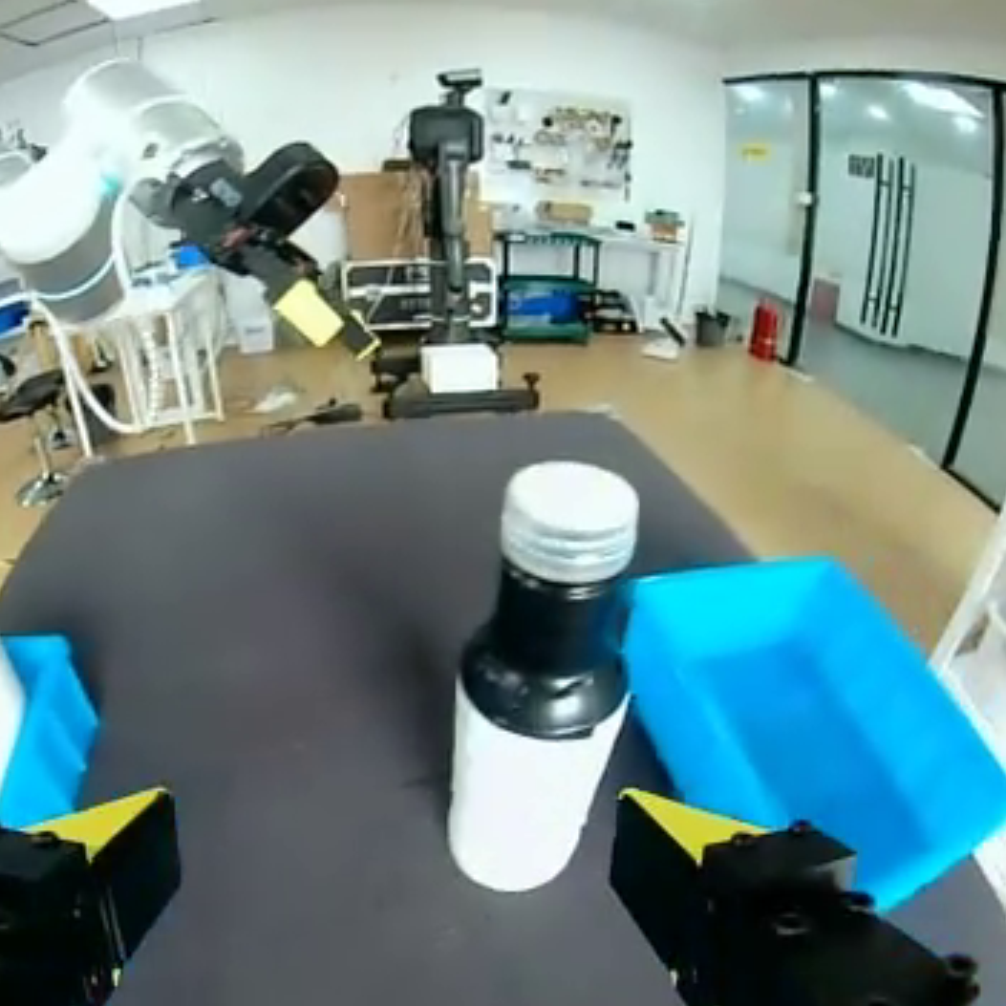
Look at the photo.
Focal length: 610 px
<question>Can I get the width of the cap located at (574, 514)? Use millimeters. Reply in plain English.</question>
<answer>I'd estimate 39mm.</answer>
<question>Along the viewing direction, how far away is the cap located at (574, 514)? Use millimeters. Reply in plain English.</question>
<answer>Estimated at 165mm.</answer>
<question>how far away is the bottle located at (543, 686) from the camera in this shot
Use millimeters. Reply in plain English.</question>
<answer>Approximately 191mm.</answer>
